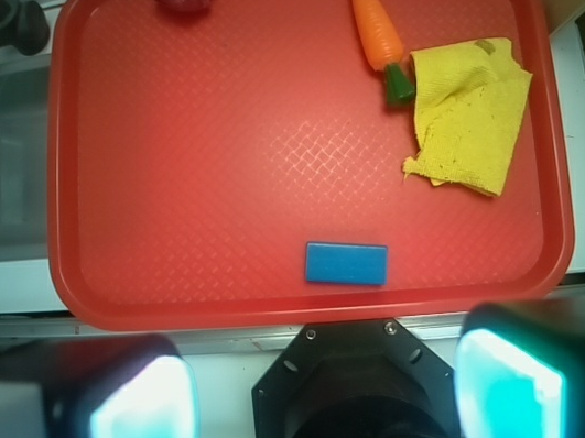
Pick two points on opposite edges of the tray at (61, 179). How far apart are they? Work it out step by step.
Physical size ≈ 41.3 cm
Edge pixels: (47, 151), (561, 128)
Size in pixels = sqrt((561 - 47)^2 + (151 - 128)^2) = 515 px
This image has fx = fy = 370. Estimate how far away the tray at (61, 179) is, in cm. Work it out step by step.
Distance from the camera = focal length * physical size / size in pixels = 370 * 41.3 / 515 = 29.7 cm
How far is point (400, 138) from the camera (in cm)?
29.2
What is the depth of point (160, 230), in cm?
28.6
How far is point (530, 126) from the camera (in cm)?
29.2
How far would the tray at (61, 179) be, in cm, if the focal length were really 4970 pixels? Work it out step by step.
Distance from the camera = focal length * physical size / size in pixels = 4970 * 41.3 / 515 = 398.6 cm
